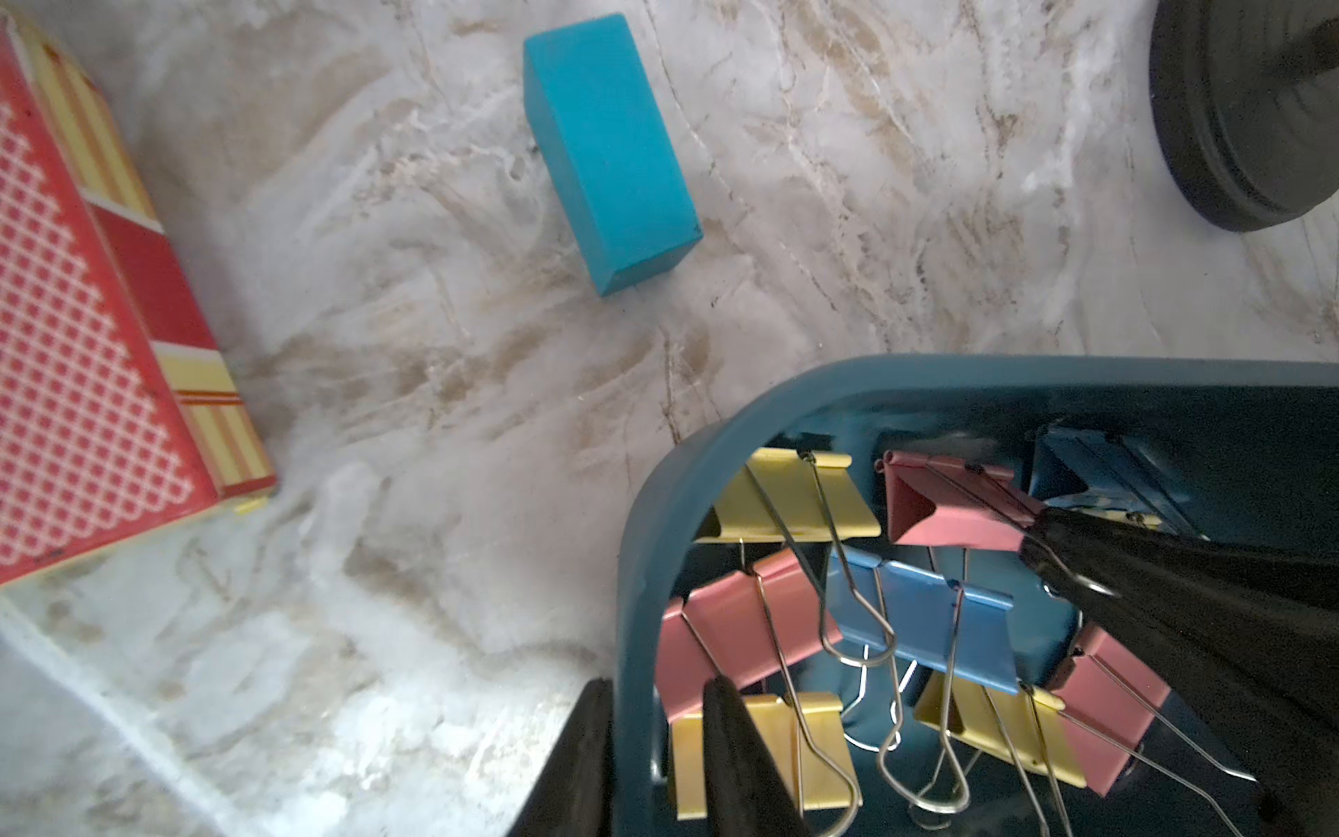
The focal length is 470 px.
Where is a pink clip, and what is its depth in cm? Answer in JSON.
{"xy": [936, 515], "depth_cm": 13.5}
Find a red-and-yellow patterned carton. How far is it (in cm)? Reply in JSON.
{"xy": [132, 448], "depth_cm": 9.0}
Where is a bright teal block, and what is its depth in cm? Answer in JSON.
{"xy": [593, 114], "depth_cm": 10.6}
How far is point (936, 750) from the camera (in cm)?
16.4
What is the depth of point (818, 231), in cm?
15.0
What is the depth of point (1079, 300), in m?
0.181
